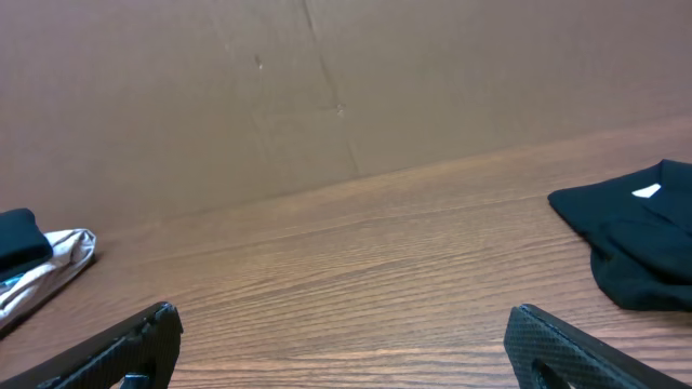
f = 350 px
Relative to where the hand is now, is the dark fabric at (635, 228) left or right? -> right
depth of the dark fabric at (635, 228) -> 0.322 m
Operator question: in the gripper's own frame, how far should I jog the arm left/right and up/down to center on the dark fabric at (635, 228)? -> 0.270 m right; 0.092 m down
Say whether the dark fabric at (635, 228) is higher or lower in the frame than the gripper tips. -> higher
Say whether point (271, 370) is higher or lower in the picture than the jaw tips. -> lower
